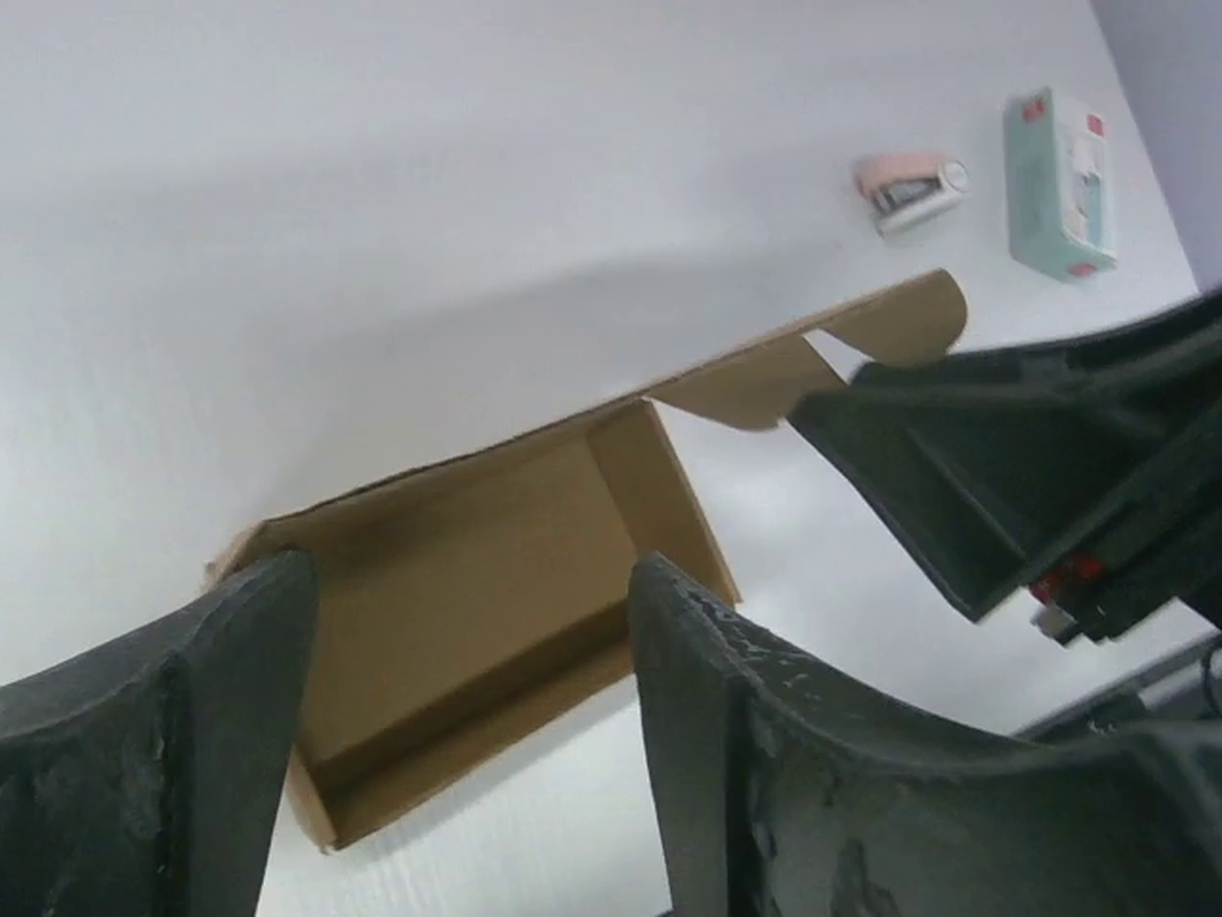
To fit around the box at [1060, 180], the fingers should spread 0.063m.
